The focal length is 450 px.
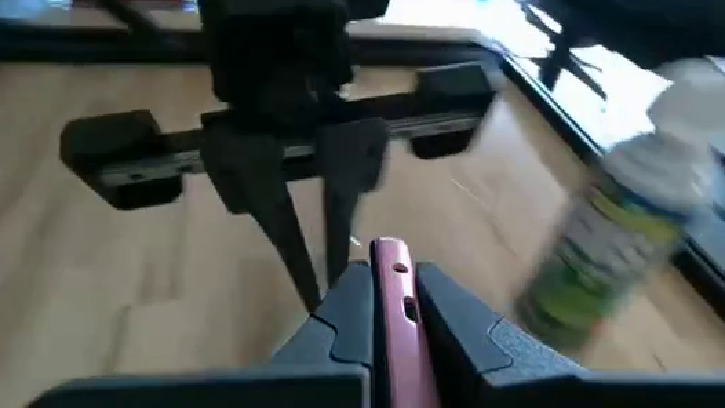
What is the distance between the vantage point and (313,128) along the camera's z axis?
0.18 meters

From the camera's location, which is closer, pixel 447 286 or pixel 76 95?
pixel 447 286

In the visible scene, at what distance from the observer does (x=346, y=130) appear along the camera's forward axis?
0.17 metres

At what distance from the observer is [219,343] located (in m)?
0.32

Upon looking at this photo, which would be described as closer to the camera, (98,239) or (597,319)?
(597,319)

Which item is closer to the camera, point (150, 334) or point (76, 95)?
point (150, 334)

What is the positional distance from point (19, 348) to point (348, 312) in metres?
0.33

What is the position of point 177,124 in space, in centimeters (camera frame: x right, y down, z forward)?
(-21.8, -9.3, 52.2)

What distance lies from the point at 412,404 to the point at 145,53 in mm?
680

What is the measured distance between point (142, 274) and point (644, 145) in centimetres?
36.2

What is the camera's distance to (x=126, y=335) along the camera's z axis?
31.3cm

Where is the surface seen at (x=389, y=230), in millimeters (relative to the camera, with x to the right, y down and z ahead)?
(25, 26, 427)

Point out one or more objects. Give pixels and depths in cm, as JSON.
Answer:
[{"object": "thin pink strip", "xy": [394, 320], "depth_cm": 8.1}]

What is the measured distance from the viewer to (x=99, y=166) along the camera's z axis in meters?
0.17

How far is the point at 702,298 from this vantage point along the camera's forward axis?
408mm

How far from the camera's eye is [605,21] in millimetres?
1115

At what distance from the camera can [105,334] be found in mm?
312
